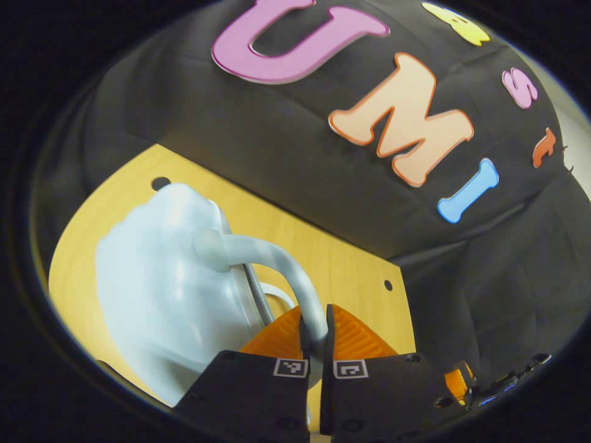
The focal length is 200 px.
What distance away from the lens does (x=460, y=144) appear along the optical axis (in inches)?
13.84

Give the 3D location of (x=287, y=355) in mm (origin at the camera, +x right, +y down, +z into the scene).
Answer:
(-6, 72, 73)

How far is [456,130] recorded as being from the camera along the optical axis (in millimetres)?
321

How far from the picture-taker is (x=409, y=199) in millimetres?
504

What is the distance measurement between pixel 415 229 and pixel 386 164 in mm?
318

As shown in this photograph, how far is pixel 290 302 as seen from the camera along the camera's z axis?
39.8cm

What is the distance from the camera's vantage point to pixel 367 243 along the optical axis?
2.232 feet

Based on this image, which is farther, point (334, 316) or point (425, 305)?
point (425, 305)

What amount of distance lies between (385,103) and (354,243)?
53.8 centimetres

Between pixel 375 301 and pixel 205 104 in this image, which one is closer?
pixel 205 104

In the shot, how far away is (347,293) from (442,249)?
21.99 inches

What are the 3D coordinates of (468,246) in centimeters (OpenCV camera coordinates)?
(81.1, 13.3, 65.8)

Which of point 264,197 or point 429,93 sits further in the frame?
point 264,197

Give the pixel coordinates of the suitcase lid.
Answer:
(166,295)

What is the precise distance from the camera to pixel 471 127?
29.9 centimetres

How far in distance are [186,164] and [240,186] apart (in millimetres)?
193

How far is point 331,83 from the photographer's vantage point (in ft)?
0.966

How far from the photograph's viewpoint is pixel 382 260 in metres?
0.760
